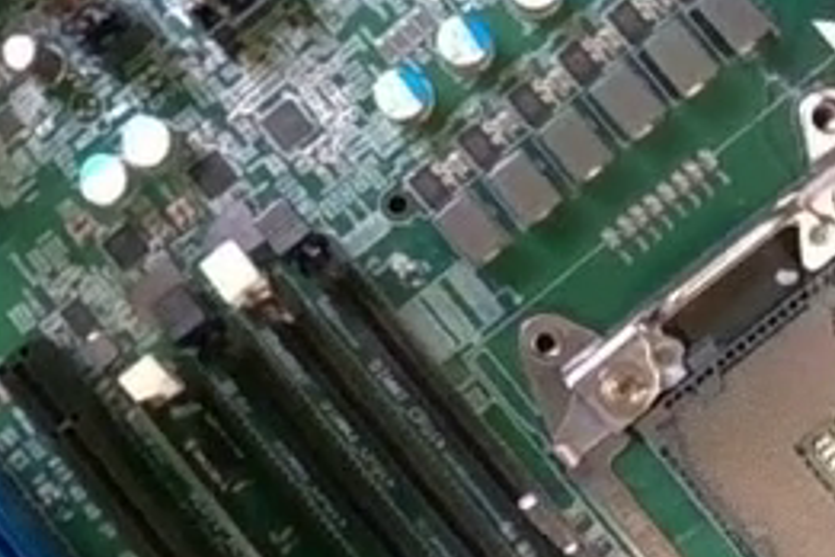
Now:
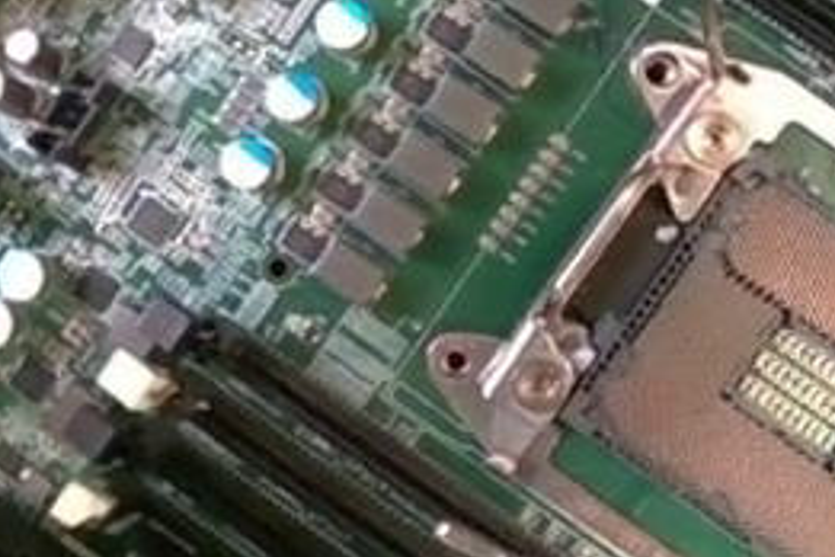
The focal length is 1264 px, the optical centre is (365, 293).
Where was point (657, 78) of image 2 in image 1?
[821, 123]
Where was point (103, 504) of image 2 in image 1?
[172, 386]
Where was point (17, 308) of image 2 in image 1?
[134, 172]
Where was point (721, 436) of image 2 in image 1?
[784, 488]
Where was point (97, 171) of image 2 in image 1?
[246, 60]
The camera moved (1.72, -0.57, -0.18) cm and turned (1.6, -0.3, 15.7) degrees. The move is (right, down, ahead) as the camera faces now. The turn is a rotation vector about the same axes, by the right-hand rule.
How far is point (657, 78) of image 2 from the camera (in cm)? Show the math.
Same point in image 1: (821, 123)
Lens distortion: small
Without the rotation = (821, 123) rotated by (-1.6, 0.3, -15.7) degrees = (768, 41)
Parallax in x = 768 - 657 = 111 px
Pixels from centre = 768 - 365 = 403 px
Depth = (focal length * move right - pixels from centre * move ahead) / parallax = (1264 * 1.72 - 403 * (-0.18)) / 111 = (2174.08 - (-72.54)) / 111 = 2246.62 / 111 = 20.2 cm
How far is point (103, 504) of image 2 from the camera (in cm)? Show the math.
Same point in image 1: (172, 386)
Lens distortion: small
Without the rotation = (172, 386) rotated by (-1.6, 0.3, -15.7) degrees = (215, 469)
Parallax in x = 215 - 103 = 112 px
Pixels from centre = 215 - 365 = -150 px
Depth = (focal length * move right - pixels from centre * move ahead) / parallax = (1264 * 1.72 - (-150) * (-0.18)) / 112 = (2174.08 - 27) / 112 = 2147.08 / 112 = 19.2 cm
